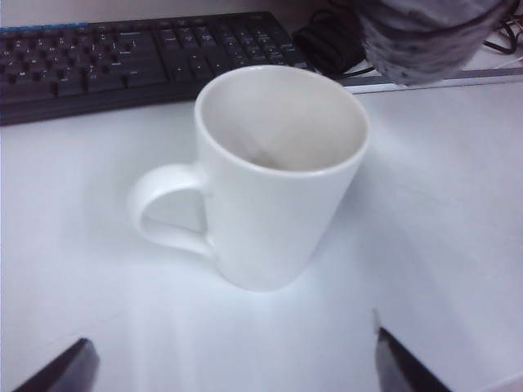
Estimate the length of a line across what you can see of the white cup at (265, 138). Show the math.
Real span ≈ 12.2 cm
Opposite edges: (204, 255), (302, 70)
Apparent span = sqrt((302 - 204)^2 + (255 - 70)^2) = 209 px
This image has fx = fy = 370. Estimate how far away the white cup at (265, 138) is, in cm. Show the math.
Depth = focal length * real span / apparent span = 370 * 12.2 / 209 = 21.6 cm
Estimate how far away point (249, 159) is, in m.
0.245
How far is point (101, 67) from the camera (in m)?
0.351
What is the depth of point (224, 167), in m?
0.160
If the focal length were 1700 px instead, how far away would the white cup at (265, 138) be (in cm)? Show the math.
Depth = focal length * real span / apparent span = 1700 * 12.2 / 209 = 99.2 cm
